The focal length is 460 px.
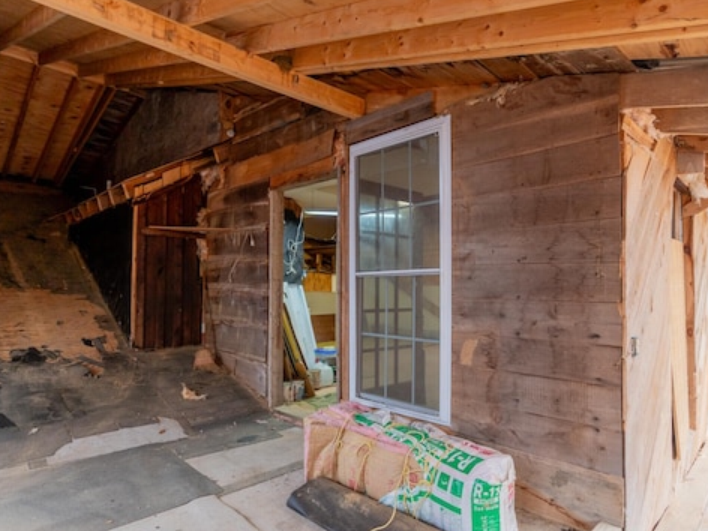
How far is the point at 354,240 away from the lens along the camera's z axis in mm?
3782

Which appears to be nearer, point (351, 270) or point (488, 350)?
point (488, 350)

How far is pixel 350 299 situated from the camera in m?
3.80

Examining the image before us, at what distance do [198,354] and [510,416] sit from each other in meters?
3.73

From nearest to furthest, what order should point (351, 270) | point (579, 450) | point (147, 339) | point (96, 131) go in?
point (579, 450) < point (351, 270) < point (147, 339) < point (96, 131)

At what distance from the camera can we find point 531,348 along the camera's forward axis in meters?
2.61

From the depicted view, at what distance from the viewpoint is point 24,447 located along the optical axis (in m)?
3.44

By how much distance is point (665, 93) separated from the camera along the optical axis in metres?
2.23

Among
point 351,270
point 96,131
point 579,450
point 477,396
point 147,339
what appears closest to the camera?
point 579,450

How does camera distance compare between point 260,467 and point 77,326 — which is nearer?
point 260,467

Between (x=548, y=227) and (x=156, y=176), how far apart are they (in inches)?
170

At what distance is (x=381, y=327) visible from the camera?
3570 mm

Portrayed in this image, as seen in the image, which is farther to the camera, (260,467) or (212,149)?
(212,149)

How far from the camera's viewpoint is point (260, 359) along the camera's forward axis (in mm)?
4714

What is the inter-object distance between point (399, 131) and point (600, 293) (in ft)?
5.97

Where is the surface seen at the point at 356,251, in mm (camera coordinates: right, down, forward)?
(22, -114, 3780)

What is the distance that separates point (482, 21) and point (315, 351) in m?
4.36

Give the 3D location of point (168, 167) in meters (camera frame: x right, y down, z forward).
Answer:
(-2.10, -1.11, 5.38)

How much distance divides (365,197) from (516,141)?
1.34 metres

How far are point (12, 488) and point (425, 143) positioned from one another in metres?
3.46

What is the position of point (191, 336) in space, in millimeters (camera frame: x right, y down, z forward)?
(-1933, 852, 5575)

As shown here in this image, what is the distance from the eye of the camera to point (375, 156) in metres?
3.67

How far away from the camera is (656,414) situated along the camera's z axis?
270 cm
